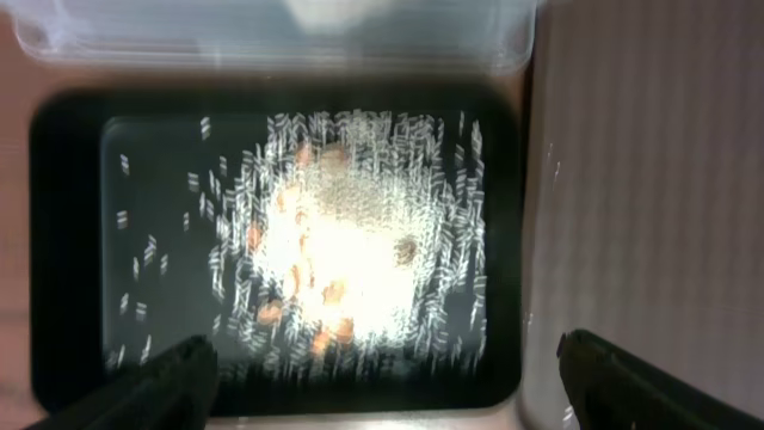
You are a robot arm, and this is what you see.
Estimate how far the black tray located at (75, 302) sits to the left or right of the gripper tips. 7.3 inches to the left.
